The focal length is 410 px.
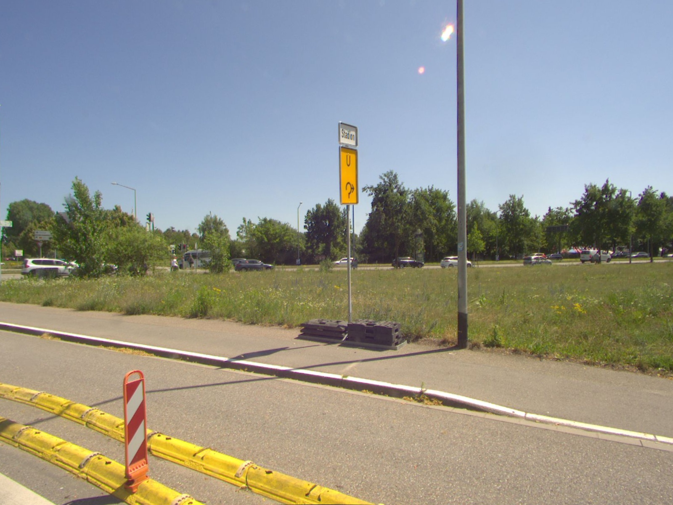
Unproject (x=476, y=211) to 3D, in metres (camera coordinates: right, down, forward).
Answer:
(26.45, -7.45, 79.13)

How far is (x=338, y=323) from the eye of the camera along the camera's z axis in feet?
24.0

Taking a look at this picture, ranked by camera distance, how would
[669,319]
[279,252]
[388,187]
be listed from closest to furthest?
[669,319]
[388,187]
[279,252]

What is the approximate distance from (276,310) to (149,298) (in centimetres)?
395

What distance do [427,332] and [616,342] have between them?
2696mm

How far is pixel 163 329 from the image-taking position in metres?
8.28

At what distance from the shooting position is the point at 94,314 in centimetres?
1068

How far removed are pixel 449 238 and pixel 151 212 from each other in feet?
173

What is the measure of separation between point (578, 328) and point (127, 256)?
2560 centimetres

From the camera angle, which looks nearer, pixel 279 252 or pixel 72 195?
pixel 72 195

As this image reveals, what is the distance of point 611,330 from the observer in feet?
22.8

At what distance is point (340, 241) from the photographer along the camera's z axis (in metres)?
79.0

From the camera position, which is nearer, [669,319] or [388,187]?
[669,319]

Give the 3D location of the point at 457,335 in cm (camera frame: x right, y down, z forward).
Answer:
(196, 130, 675)

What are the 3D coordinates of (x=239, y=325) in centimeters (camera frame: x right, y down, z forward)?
(-206, 148, 865)

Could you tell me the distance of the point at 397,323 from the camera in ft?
23.3

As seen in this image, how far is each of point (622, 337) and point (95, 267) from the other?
25590 millimetres

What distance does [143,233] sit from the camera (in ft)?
89.1

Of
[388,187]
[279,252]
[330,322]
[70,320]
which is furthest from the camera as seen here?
[279,252]

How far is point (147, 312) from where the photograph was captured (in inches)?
414

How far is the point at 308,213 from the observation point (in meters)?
69.7

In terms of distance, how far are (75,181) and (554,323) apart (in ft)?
82.1

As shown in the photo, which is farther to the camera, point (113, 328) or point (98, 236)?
point (98, 236)
